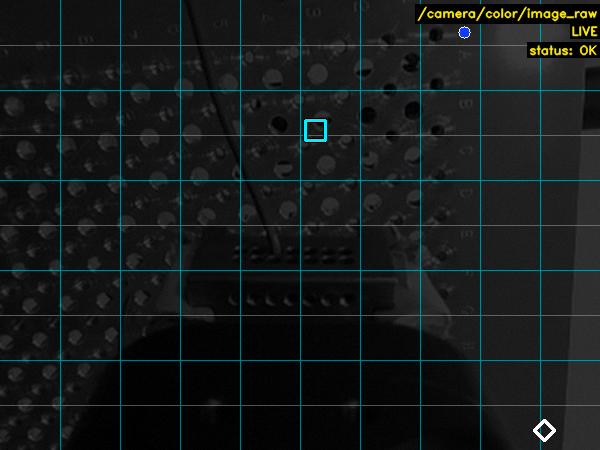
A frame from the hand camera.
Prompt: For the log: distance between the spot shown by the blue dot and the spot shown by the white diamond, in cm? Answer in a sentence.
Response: It comes to 21.1 centimetres.

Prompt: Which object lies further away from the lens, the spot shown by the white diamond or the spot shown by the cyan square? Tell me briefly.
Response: The spot shown by the white diamond.

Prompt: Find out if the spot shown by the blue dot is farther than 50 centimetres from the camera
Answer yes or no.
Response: No.

